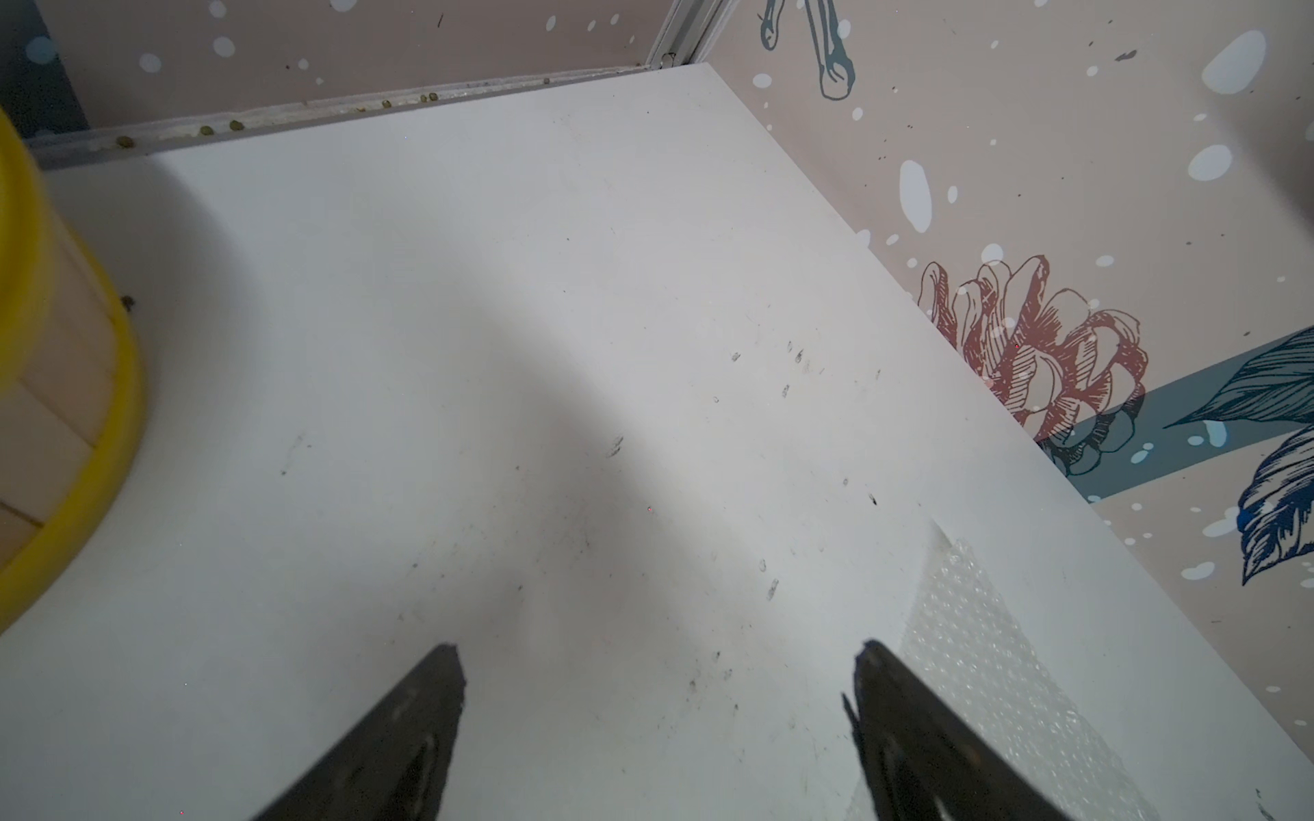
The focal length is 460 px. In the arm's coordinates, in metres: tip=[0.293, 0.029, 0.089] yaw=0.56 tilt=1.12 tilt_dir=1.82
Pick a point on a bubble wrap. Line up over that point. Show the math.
Bubble wrap: at (969, 651)
Where the gripper would land: (528, 680)
Error right in the picture ≈ 0.264 m
Error up in the picture ≈ 0.018 m
Picture right, in the arm's axes = (cos(yaw), sin(yaw)) = (cos(0.56), sin(0.56)) = (0.847, 0.531)
Picture up, in the arm's axes = (-sin(yaw), cos(yaw)) = (-0.531, 0.847)
Move = error right × picture right + error up × picture up = 0.264 × (0.847, 0.531) + 0.018 × (-0.531, 0.847) = (0.214, 0.155) m
Target = tip + move = (0.293, 0.029) + (0.214, 0.155) = (0.507, 0.184) m
Distance to move = √(0.214² + 0.155²) = 0.264 m
Lined up to begin with (within 0.02 m)? 0.264 ≥ 0.02, so no
